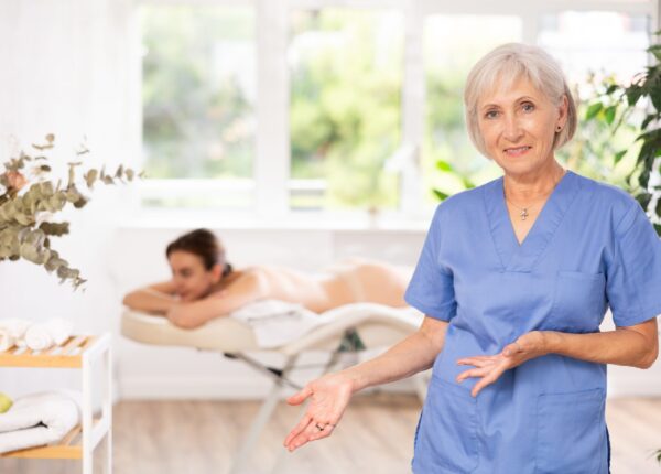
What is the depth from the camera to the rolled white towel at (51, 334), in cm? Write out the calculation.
Opposite edges: (23, 340), (72, 329)
True span across the view ≈ 12.3 cm
Span in the image = √((72 - 23)² + (340 - 329)²) = 50 px
Focal length ≈ 1020 px
Distance = focal length · true span / span in the image = 1020 · 12.3 / 50 = 250.9 cm
